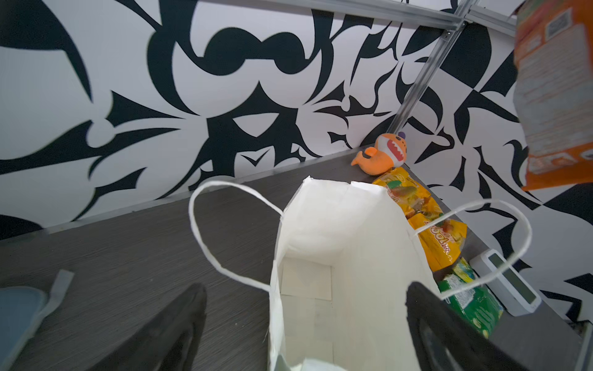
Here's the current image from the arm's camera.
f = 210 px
### Find the depth of the shark toy at <381, 154>. Give it in inches. Digits only.
27.8

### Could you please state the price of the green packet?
The price of the green packet cannot be determined from the photo.

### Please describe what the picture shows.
An open white bag with two looped handles stands on a dark surface, with yellow packets and an orange toy behind it and a black-and-white patterned wall in the background.

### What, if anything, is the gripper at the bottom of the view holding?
Nothing appears to be held.

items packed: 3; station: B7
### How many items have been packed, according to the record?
According to the record, 3 items have been packed.

